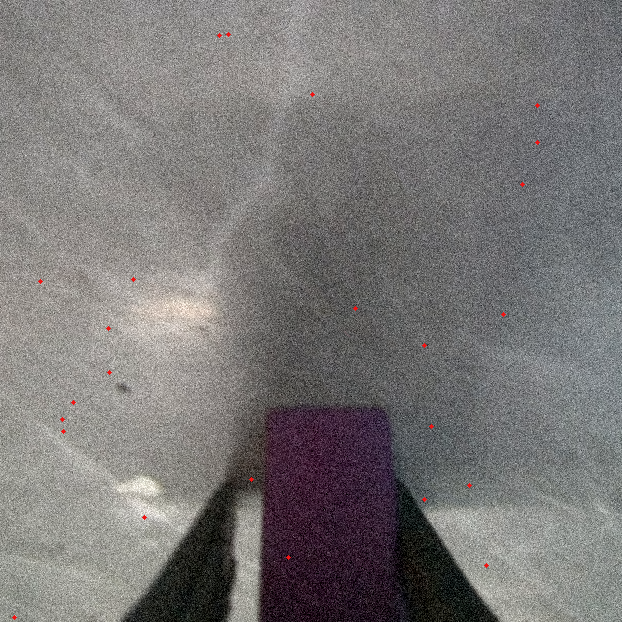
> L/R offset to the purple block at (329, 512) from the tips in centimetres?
0.5 centimetres to the right
